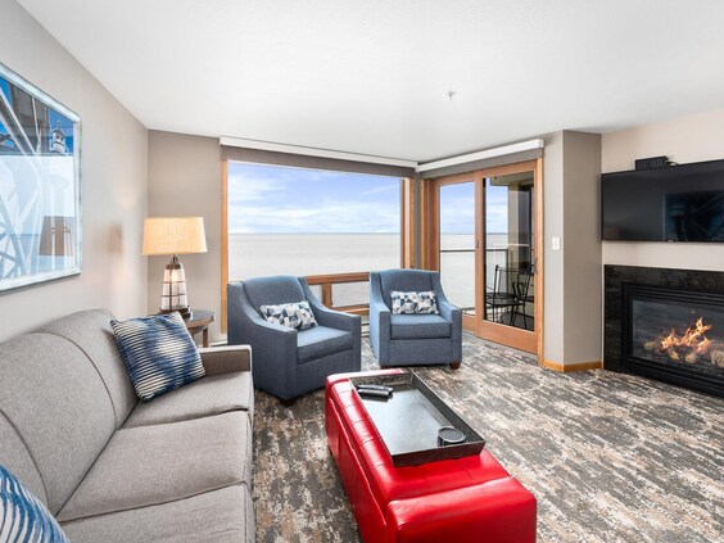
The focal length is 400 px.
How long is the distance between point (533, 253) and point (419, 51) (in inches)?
105

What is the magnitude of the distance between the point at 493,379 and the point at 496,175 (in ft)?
7.51

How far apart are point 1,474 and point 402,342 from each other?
3200mm

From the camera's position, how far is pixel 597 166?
12.4 feet

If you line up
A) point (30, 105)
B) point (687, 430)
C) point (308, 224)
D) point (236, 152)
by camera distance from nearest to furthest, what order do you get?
point (30, 105)
point (687, 430)
point (236, 152)
point (308, 224)

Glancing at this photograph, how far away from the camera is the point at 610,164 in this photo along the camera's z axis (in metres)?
3.72

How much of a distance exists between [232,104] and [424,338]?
2.59 m

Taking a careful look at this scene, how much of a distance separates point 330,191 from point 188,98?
2349 millimetres

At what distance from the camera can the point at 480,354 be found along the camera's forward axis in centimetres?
422

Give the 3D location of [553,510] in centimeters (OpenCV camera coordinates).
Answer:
(90, 111, 180)

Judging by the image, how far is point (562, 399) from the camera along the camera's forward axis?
3051mm

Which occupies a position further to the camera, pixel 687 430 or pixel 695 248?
pixel 695 248

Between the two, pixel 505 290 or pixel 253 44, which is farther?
pixel 505 290

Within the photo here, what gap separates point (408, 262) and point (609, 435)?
331 centimetres

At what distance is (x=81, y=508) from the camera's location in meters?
1.24

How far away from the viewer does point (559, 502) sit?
1.86 metres

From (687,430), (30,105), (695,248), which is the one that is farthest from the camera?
(695,248)

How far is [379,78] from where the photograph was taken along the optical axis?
252 centimetres

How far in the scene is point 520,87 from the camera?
2630 mm

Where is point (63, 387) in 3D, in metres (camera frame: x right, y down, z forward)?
(-1.06, 0.41, 1.47)

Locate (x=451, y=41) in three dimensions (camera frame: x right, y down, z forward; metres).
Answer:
(0.47, -1.20, 2.04)

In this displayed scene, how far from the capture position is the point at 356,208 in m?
5.26

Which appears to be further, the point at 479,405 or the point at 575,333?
the point at 575,333
